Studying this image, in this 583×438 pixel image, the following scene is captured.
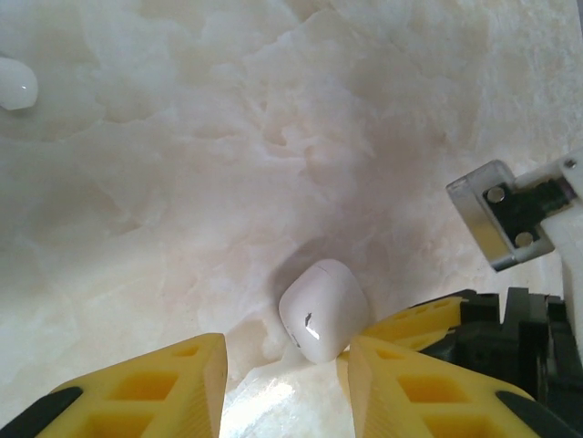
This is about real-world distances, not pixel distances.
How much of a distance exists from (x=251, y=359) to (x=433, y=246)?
0.159 m

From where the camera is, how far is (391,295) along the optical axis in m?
0.231

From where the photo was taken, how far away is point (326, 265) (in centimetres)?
19.1

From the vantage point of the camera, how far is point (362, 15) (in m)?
0.233

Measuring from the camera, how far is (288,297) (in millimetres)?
179

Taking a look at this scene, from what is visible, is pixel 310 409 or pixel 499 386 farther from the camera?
pixel 310 409

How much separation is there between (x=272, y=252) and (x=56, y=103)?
111 millimetres

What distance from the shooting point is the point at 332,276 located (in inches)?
7.31

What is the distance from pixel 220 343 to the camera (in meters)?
0.086

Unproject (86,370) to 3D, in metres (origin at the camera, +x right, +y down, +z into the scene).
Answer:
(-0.075, 0.056, 0.134)

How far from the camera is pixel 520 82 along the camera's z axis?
1.187 ft

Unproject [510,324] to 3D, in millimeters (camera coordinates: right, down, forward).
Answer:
(87, 40, 138)

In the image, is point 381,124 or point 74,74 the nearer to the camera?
point 74,74

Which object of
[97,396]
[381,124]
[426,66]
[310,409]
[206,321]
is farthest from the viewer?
[426,66]

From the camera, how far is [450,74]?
0.289 m

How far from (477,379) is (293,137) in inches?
5.99

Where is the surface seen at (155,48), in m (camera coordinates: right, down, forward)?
(-0.057, -0.076, 0.156)

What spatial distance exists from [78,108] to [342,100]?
5.61 inches

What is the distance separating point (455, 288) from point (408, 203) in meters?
0.082

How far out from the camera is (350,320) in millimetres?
185

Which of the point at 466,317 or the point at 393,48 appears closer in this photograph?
the point at 466,317

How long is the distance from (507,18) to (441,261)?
0.892ft

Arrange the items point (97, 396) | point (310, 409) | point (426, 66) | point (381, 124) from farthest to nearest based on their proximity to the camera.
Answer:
point (426, 66) → point (381, 124) → point (310, 409) → point (97, 396)
